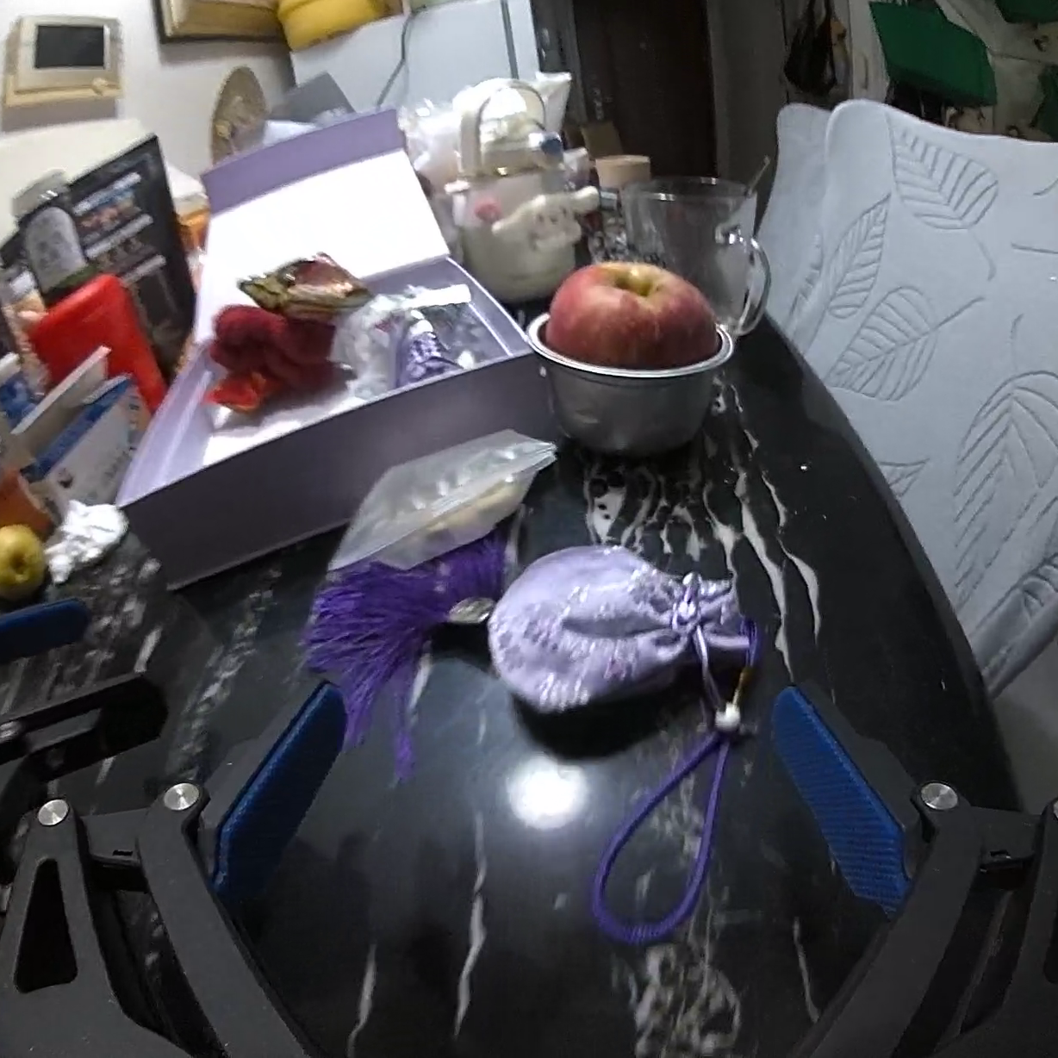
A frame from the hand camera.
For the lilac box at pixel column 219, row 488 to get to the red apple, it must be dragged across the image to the right.
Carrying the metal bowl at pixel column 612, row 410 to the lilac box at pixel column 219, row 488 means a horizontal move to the left in the frame.
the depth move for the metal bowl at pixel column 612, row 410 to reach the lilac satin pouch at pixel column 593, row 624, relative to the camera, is closer
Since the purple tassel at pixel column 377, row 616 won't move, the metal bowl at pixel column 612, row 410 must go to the left in the image to meet it.
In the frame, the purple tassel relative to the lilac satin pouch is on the left.
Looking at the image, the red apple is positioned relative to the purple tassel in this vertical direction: up.
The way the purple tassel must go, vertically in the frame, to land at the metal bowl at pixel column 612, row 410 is up.
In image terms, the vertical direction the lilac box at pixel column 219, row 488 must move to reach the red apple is up.
